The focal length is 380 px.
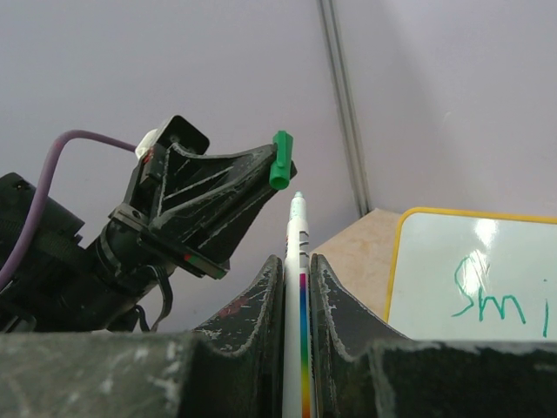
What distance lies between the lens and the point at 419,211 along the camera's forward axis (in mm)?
412

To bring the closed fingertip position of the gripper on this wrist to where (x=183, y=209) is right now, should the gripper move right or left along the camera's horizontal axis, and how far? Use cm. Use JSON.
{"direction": "left", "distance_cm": 6.4}

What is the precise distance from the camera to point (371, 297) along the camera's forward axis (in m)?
0.679

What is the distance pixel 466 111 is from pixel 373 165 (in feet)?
0.943

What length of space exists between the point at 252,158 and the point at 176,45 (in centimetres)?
53.9

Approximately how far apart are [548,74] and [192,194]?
0.604 metres

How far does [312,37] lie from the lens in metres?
0.836

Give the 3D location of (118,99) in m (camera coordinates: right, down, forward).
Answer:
(-0.259, -0.178, 0.635)

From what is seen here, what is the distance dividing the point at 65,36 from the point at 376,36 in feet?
1.855

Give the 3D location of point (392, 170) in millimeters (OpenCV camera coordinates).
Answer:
(277, -94, 895)

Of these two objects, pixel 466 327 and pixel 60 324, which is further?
pixel 466 327

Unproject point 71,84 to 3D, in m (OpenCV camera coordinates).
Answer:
(-0.312, -0.189, 0.595)

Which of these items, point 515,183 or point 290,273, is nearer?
point 290,273

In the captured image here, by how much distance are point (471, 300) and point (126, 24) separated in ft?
2.092

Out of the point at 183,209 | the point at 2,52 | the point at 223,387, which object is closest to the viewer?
the point at 223,387

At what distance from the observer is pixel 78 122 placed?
0.608 m

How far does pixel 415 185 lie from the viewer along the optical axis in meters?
0.855

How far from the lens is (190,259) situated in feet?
0.793

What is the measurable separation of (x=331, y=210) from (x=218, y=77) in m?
0.423

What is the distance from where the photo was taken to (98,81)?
0.614 meters

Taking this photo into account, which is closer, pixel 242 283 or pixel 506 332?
pixel 506 332

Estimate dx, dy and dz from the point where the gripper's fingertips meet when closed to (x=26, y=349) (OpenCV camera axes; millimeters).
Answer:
(-31, -9, -114)

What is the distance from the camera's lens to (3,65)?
21.46 inches

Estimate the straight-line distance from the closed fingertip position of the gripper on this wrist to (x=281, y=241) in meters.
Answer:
0.733

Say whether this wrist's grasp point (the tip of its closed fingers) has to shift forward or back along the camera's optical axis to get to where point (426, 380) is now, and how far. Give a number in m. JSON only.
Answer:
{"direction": "back", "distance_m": 0.118}

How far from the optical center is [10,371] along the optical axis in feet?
0.111

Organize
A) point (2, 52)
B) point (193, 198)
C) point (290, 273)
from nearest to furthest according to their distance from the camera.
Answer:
point (290, 273)
point (193, 198)
point (2, 52)
